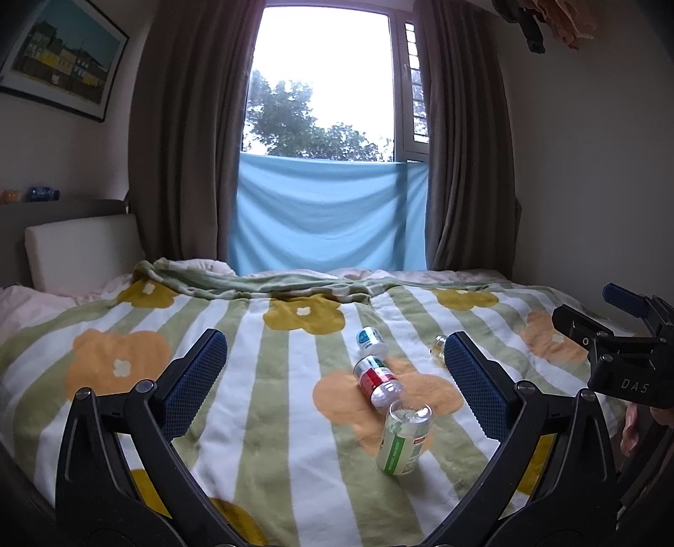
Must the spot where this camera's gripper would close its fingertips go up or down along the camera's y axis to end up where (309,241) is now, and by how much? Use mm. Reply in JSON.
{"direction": "up", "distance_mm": 127}

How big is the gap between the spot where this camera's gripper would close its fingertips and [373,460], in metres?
0.31

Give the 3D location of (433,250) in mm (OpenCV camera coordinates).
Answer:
(516, -46, 1321)

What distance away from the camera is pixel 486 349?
55.7 cm

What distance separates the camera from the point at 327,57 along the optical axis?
3.875ft

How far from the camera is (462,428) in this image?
0.32 metres

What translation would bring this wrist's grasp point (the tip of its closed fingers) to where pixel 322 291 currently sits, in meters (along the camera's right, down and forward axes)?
(-0.045, 0.073, 0.734)

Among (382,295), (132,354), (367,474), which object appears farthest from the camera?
(382,295)

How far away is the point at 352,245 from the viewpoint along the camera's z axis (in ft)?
4.53

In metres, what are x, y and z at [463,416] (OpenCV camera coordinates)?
(0.220, 0.275, 0.352)

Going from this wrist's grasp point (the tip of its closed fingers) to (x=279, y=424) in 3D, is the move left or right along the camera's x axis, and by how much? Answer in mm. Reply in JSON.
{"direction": "left", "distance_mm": 92}

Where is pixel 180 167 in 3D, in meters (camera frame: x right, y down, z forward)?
(-0.701, -0.414, 0.966)

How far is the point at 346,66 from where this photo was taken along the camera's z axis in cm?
121.3

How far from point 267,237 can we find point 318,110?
745mm

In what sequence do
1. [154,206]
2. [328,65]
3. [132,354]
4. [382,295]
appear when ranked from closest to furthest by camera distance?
[132,354]
[382,295]
[154,206]
[328,65]

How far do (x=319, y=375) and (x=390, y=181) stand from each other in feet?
3.71

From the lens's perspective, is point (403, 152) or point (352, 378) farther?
point (403, 152)

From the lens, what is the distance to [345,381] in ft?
1.60

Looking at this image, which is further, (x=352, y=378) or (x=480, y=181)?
(x=480, y=181)

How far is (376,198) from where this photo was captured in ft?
4.46

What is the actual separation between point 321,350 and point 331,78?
1393mm

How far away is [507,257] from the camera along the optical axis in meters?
1.28

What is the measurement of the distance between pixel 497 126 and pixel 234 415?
1.73m

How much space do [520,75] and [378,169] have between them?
111.3cm

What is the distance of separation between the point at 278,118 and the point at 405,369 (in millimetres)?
1299

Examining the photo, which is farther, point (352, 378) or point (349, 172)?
point (349, 172)

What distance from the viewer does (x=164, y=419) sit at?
2.23 inches
